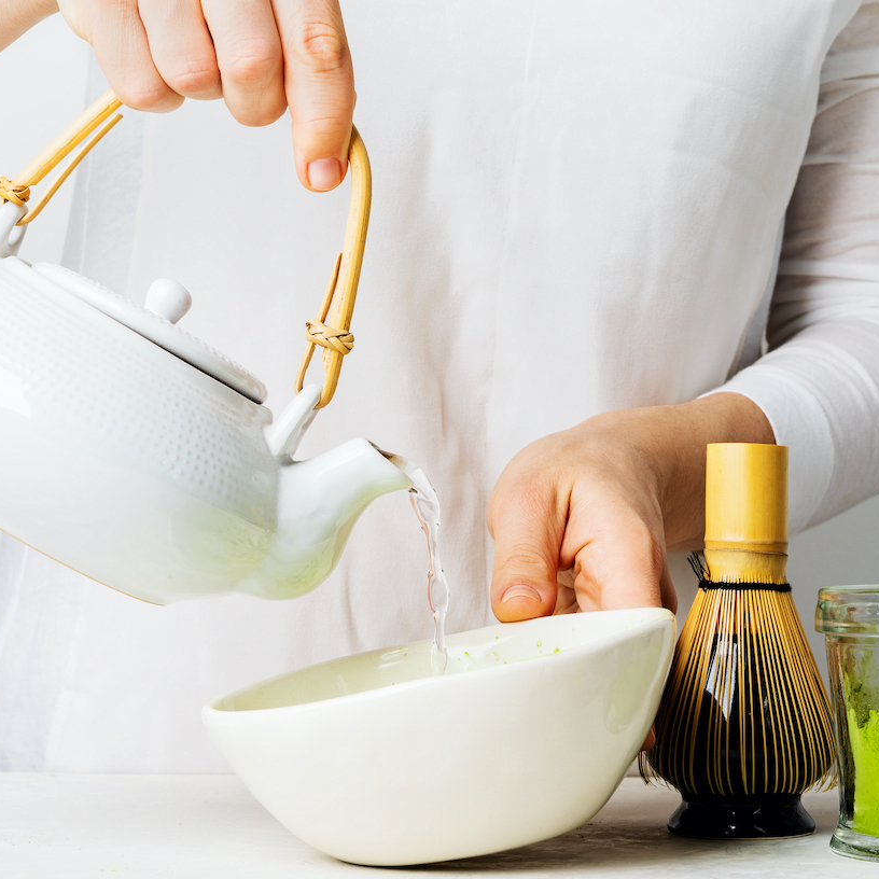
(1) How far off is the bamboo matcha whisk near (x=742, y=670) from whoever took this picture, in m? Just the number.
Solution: 0.512
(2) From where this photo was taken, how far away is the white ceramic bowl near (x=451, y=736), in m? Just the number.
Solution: 0.448
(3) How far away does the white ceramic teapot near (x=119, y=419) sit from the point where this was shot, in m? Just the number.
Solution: 0.459
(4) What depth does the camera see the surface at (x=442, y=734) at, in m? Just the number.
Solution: 0.447
